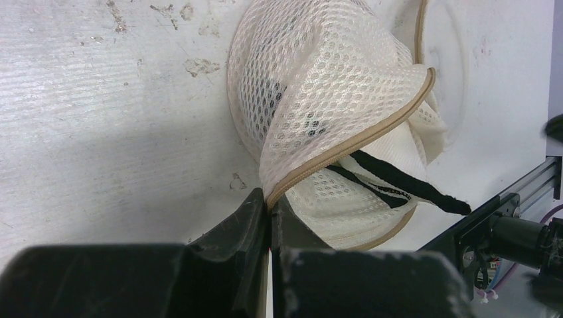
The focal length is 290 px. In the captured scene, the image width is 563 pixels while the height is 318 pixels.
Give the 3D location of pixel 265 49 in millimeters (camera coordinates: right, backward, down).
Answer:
(-8, -147, -58)

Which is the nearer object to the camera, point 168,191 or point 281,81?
point 281,81

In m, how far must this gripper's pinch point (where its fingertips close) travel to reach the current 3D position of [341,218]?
0.05

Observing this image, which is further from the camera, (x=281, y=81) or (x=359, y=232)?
(x=359, y=232)

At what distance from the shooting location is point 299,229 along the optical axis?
9.0cm

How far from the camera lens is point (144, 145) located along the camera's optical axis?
0.17m

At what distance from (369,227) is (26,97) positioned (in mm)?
195

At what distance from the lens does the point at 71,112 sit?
0.478ft

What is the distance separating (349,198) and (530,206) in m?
0.56

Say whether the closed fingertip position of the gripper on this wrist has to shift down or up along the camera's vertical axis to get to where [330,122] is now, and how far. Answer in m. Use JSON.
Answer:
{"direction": "up", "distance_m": 0.034}

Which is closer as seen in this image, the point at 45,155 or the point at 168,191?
the point at 45,155

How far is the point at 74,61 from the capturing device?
0.473 ft

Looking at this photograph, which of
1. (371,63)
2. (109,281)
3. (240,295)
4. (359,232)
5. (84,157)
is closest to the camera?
(109,281)

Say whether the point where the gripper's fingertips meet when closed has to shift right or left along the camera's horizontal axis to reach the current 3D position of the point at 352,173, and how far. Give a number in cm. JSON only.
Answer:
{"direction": "right", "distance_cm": 4.7}

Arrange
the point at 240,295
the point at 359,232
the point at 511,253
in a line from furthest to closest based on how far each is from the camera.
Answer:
the point at 511,253 → the point at 359,232 → the point at 240,295

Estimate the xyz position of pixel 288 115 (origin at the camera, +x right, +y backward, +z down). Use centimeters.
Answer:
(0.4, -12.4, -2.0)

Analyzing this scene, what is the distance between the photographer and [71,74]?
14.4 centimetres

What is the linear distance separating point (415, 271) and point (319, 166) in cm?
8.3

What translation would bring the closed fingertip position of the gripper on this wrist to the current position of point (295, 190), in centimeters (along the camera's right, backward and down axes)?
(1.4, -0.4, -0.2)

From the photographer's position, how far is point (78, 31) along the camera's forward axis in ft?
0.47

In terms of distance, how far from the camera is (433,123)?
182mm

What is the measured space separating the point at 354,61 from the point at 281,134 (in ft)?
0.15

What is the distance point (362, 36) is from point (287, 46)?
3.7 cm

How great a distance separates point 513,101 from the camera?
17.26 inches

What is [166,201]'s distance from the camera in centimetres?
17.6

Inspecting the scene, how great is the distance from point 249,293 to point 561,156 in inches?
30.72

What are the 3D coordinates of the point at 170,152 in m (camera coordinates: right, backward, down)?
(-0.066, -0.175, -0.006)
